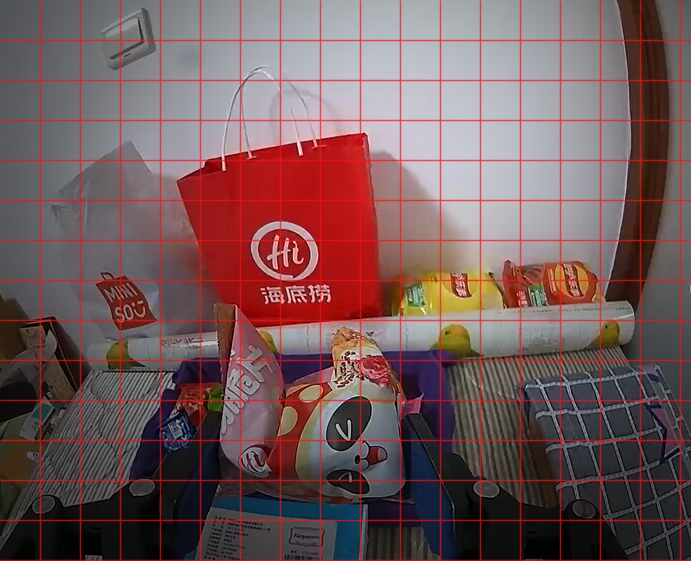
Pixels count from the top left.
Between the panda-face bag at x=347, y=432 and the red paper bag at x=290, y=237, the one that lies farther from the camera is the red paper bag.
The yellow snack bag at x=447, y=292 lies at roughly 50.0 centimeters from the camera.
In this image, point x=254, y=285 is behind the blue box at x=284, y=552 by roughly 25.8 centimeters.
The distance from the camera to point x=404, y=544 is 25.1 centimeters.
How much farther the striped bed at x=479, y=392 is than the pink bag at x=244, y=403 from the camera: 30.5 centimeters.
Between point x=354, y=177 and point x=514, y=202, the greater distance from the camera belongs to point x=514, y=202.
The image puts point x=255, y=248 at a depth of 43.1 centimeters.
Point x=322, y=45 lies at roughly 40.5 centimeters from the camera.
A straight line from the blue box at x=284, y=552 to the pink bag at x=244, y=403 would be 20.3 centimeters long.
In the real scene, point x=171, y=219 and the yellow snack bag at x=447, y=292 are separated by 41.0 centimeters, point to point.
